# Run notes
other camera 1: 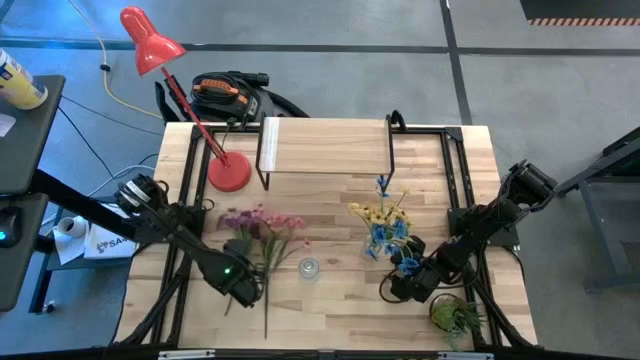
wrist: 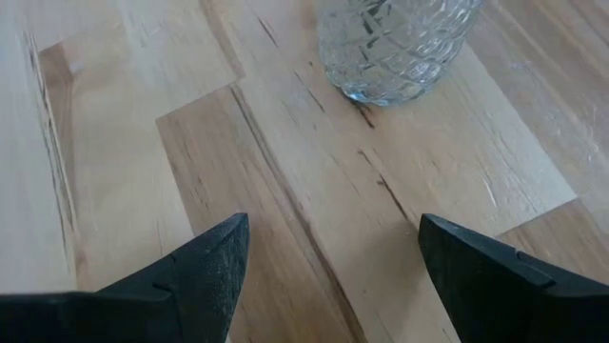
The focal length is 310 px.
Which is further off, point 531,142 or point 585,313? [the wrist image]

point 531,142

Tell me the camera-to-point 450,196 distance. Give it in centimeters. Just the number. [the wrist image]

11.3

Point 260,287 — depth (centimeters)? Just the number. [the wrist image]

11.4

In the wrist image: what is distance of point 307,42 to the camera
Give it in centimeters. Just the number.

13.5

